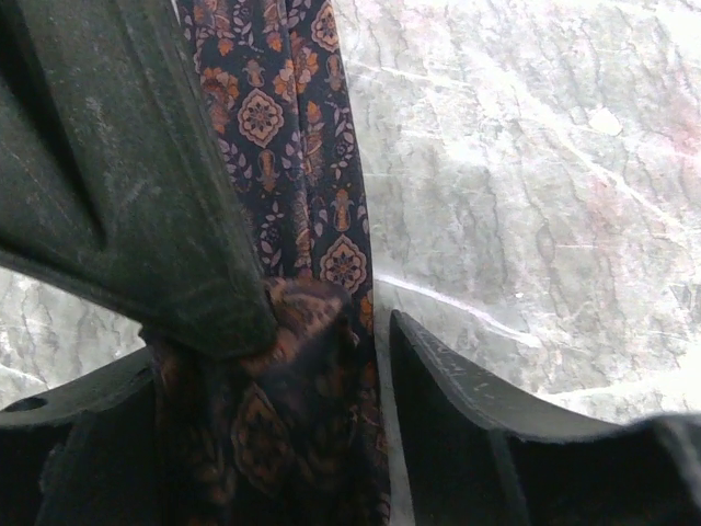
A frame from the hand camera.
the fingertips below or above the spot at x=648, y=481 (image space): above
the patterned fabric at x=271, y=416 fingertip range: 5.6 centimetres
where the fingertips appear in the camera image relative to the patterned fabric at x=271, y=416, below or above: above
